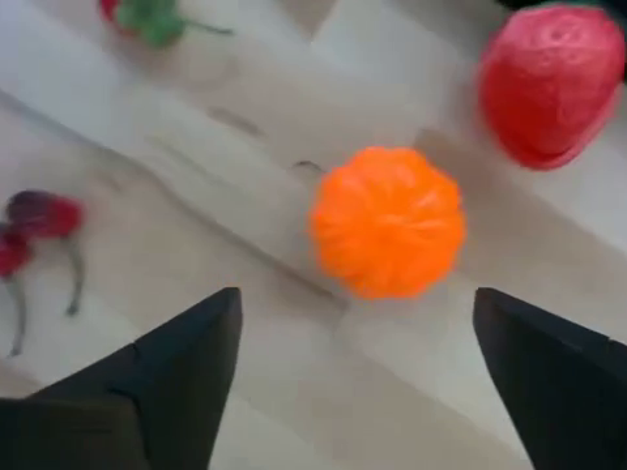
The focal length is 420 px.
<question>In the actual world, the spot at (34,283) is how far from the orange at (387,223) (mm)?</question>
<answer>150 millimetres</answer>
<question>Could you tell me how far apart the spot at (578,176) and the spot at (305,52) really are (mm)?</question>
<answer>115 millimetres</answer>
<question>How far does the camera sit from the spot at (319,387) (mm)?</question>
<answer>172 millimetres</answer>
